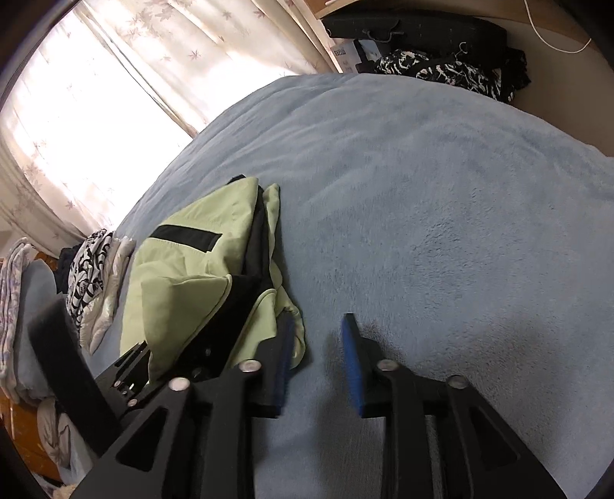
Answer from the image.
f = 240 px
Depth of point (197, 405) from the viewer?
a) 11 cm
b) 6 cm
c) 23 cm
b
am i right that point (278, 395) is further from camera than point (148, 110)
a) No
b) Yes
a
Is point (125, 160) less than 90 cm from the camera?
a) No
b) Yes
a
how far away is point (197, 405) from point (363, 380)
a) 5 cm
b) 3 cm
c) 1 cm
a
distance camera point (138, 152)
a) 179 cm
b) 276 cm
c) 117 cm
c
